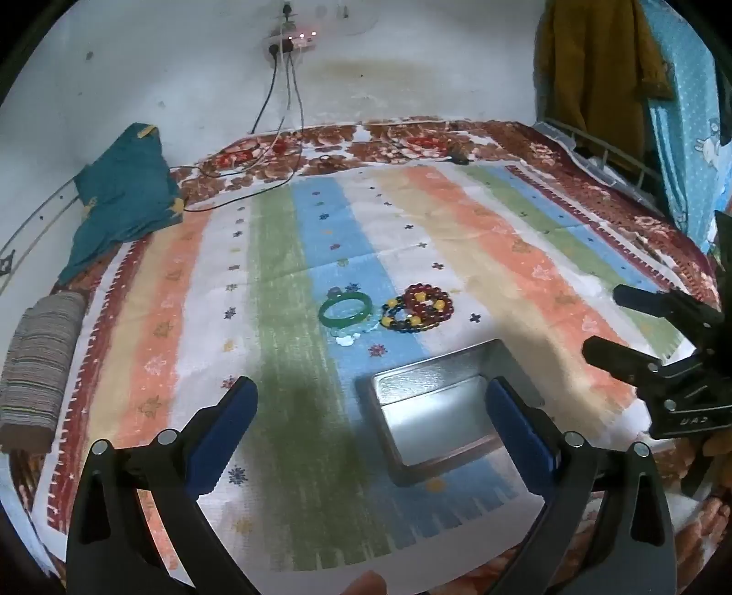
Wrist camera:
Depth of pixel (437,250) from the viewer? About 47.4 cm
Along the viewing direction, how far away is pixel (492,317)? About 36.7 cm
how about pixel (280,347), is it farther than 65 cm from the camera No
